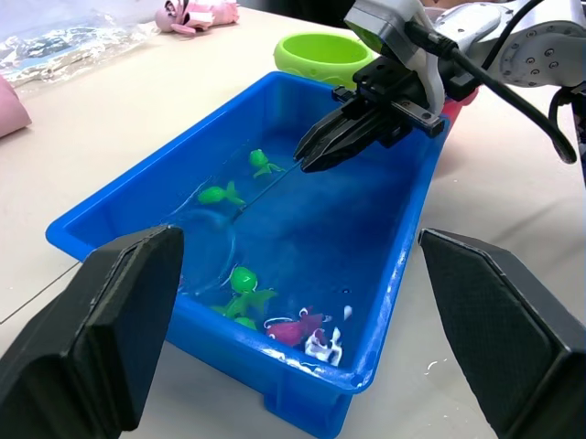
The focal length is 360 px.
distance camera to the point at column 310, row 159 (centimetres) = 27.8
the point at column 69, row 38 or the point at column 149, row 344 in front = point at column 149, row 344
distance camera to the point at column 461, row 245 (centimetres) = 8.2
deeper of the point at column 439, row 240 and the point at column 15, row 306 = point at column 15, row 306
